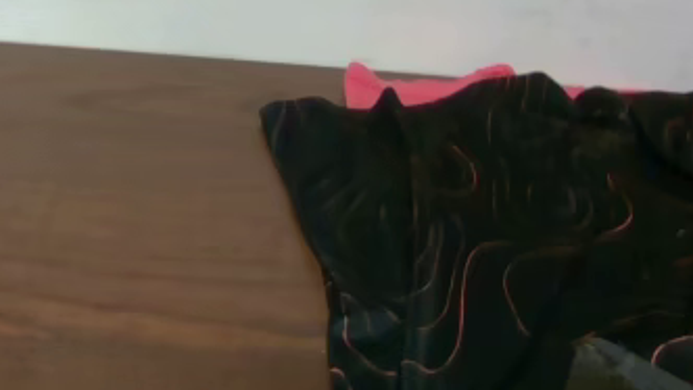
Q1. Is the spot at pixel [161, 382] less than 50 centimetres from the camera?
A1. Yes

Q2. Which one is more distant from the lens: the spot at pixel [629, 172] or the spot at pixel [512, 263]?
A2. The spot at pixel [629, 172]

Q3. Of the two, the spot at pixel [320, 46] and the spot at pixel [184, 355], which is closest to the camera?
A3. The spot at pixel [184, 355]

